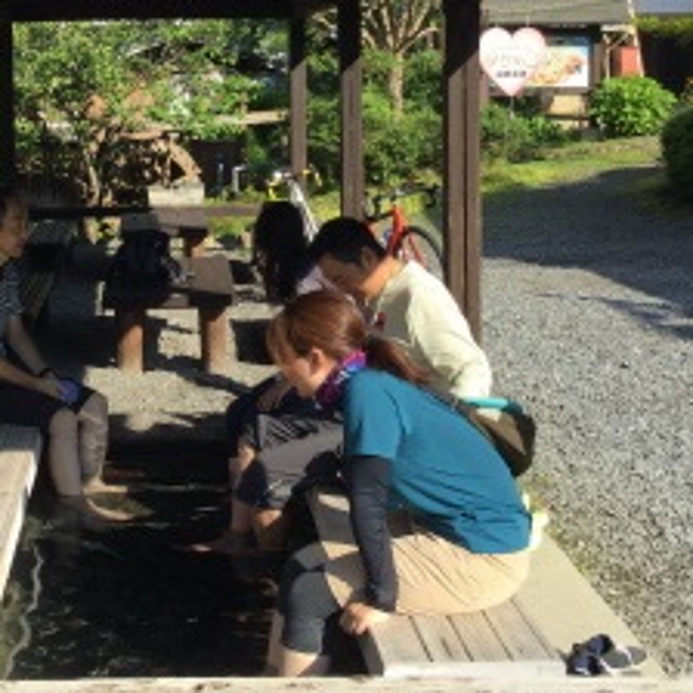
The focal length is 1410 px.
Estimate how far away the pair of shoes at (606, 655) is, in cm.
341.8
